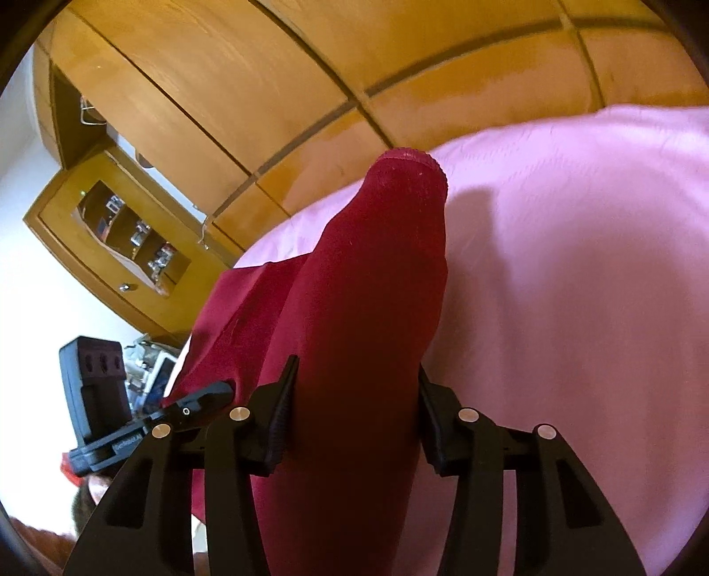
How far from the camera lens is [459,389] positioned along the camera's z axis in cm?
15.0

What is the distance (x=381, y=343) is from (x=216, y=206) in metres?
0.930

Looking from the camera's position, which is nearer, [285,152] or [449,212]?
[449,212]

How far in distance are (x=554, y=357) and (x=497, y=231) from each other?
12.5cm

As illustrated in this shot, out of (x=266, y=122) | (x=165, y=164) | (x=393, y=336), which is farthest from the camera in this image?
(x=165, y=164)

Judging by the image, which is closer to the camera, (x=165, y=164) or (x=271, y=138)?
(x=271, y=138)

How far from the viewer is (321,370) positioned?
101mm

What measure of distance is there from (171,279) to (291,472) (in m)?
2.365

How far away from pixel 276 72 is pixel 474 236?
492 millimetres

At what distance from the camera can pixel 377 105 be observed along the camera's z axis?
41.3 cm

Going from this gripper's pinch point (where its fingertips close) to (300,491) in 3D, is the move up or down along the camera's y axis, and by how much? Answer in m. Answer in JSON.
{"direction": "down", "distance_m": 0.033}

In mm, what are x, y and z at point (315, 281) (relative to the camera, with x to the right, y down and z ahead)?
(-18, -8, 131)

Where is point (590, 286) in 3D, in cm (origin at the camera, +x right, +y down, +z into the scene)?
(15.1, -0.7, 12.6)

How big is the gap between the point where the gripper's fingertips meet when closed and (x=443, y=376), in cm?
6.7

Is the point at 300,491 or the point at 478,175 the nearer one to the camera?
the point at 300,491

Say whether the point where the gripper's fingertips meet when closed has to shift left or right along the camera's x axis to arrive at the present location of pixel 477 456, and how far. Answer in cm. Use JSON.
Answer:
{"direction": "right", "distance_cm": 3.2}

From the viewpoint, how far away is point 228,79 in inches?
16.03

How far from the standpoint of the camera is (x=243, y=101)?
0.461m

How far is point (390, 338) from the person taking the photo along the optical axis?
0.354 feet

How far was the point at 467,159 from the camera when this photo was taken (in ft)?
0.989

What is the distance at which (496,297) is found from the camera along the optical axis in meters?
0.173

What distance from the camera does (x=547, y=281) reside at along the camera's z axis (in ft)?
0.498

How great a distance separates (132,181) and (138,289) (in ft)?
2.985

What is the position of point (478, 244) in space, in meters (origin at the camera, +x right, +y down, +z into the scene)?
(0.106, -0.045, 0.212)

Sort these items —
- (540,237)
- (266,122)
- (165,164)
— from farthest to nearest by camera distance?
(165,164)
(266,122)
(540,237)

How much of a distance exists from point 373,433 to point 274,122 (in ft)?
2.065

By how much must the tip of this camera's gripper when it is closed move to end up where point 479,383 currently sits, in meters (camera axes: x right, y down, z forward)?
(0.073, 0.014, 0.015)
